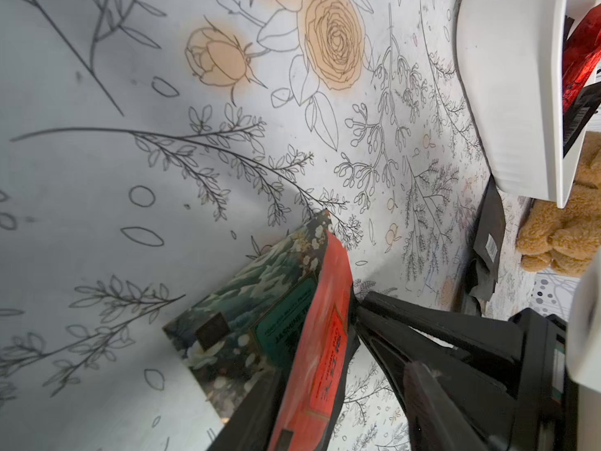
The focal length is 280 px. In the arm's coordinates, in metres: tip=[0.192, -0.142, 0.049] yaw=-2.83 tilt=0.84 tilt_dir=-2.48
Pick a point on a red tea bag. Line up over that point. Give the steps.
Red tea bag: at (591, 38)
Going straight down, the gripper lands at: (319, 363)
Gap right in the image ≈ 0.275 m
Gap up in the image ≈ 0.162 m
Image right, in the arm's axes = (cos(yaw), sin(yaw)) = (cos(-2.83), sin(-2.83)) = (-0.952, -0.307)
Image up, in the arm's axes = (-sin(yaw), cos(yaw)) = (0.307, -0.952)
Move = gap right · image right + gap up · image up = 0.275 · (-0.952, -0.307) + 0.162 · (0.307, -0.952) = (-0.212, -0.239) m
Goal = tip + move = (0.192, -0.142) + (-0.212, -0.239) = (-0.020, -0.381) m
Distance to move = √((-0.212)² + (-0.239)²) = 0.319 m
Already lined up (within 0.02 m)? 0.319 ≥ 0.02, so no
